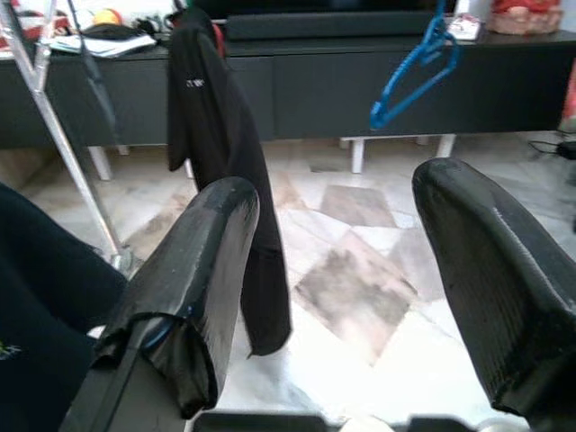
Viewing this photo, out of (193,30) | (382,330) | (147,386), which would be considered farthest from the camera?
(382,330)

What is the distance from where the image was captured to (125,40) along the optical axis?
1255mm

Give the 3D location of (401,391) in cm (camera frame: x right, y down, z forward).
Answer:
(26.4, 41.6, 84.7)

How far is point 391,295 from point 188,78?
82.5 centimetres

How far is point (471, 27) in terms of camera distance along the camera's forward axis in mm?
1266

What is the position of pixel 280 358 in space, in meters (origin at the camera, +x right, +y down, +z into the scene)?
(-0.022, 0.367, 0.918)

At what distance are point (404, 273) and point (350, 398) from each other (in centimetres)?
44.3

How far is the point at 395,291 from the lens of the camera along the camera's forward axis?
3.552 feet

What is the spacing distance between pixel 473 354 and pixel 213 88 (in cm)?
51.6

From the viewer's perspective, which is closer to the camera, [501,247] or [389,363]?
[501,247]

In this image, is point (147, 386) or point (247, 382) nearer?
point (147, 386)

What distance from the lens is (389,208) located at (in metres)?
1.407

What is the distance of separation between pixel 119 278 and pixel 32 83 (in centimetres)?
40.1

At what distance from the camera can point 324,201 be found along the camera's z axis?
1.459 m

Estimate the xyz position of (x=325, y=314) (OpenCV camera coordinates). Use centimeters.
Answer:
(10.2, 28.4, 102.1)

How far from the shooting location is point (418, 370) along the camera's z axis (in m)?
0.885

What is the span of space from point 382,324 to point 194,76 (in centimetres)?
78.8

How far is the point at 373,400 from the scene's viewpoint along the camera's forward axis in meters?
0.832

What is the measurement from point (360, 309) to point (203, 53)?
792mm

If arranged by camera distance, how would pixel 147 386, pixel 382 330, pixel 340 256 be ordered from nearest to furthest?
pixel 147 386 → pixel 382 330 → pixel 340 256

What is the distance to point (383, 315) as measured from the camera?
1.014m

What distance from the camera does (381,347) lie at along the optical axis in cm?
93.4
